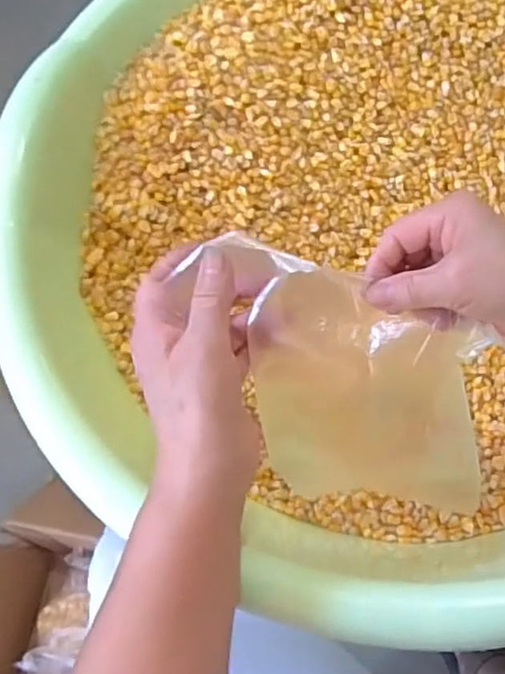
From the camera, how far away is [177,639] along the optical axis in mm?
298

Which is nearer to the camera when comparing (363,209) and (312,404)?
(312,404)

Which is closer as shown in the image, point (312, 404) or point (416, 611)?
point (416, 611)

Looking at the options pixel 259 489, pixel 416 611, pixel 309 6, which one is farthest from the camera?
pixel 309 6

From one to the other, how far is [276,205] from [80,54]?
0.584 ft

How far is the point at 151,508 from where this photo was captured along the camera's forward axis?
313 millimetres

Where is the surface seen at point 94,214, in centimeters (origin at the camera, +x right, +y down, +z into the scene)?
(-11.3, -9.3, 51.0)

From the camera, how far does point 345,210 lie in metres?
0.54

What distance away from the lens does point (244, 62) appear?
0.53 m

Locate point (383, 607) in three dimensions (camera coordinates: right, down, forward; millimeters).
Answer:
(69, 139, 318)

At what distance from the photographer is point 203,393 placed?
1.012 ft

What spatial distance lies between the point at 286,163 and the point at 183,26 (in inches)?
5.30

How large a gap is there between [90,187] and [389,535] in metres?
0.35

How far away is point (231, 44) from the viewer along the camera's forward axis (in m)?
0.53

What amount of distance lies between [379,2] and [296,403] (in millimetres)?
374

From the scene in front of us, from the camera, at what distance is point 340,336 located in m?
0.35

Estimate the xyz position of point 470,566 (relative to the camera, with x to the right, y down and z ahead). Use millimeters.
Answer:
(165, 172, 450)

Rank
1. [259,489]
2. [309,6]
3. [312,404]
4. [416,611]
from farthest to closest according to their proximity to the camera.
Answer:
[309,6] → [259,489] → [312,404] → [416,611]

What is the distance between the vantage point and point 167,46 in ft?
1.73

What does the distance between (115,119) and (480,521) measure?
0.42 metres

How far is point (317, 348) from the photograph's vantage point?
0.35 metres

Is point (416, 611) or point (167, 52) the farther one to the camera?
point (167, 52)

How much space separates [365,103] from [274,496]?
0.34 metres
